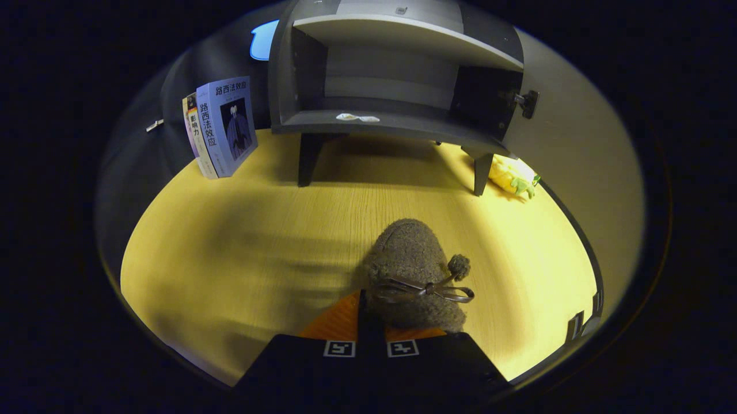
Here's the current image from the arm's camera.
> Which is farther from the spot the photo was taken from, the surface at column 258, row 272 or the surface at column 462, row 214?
The surface at column 462, row 214
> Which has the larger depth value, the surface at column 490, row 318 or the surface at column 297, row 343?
The surface at column 490, row 318
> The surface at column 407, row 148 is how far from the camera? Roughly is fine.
43 cm
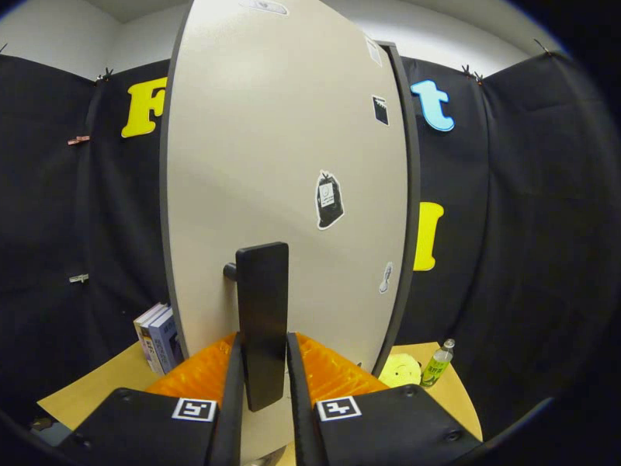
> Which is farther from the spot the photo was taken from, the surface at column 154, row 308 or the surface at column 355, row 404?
The surface at column 154, row 308
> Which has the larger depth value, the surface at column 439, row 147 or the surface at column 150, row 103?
The surface at column 439, row 147
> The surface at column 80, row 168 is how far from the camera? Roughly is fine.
71 cm
